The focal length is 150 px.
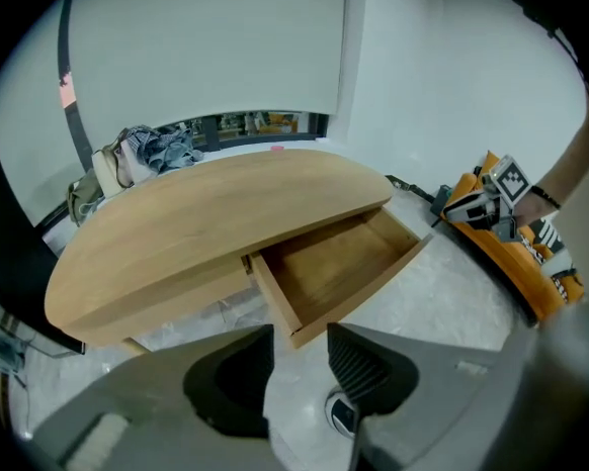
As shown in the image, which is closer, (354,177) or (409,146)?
(354,177)

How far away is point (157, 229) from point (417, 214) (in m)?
1.697

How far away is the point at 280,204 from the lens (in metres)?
0.262

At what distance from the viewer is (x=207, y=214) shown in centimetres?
23.6

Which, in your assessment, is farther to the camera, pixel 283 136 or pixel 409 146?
pixel 409 146

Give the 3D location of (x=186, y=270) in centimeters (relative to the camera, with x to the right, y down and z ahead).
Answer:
(-13.1, 4.1, 15.8)

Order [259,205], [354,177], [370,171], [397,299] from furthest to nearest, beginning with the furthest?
[397,299]
[370,171]
[354,177]
[259,205]

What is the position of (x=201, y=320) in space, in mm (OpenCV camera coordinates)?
(-364, 331, 484)

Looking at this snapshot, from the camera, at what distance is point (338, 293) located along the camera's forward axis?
0.262 meters

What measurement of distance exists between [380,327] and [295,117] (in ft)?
5.454

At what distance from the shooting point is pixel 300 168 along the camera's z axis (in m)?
0.417

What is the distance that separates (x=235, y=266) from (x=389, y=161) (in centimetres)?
190.1

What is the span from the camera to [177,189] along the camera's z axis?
0.315 metres

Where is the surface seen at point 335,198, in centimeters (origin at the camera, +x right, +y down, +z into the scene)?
(8.1, -7.4, 29.2)

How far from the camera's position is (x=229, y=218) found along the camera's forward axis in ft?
0.749

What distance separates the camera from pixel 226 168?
0.410 metres

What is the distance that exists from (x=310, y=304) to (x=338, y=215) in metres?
0.162

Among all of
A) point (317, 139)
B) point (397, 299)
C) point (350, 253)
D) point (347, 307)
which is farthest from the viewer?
point (317, 139)

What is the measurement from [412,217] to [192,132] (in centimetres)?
179.6

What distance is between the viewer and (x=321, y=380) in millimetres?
362

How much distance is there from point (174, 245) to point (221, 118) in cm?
104.1

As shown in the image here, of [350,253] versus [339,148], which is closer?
[350,253]

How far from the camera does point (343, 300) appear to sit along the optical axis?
0.252 m
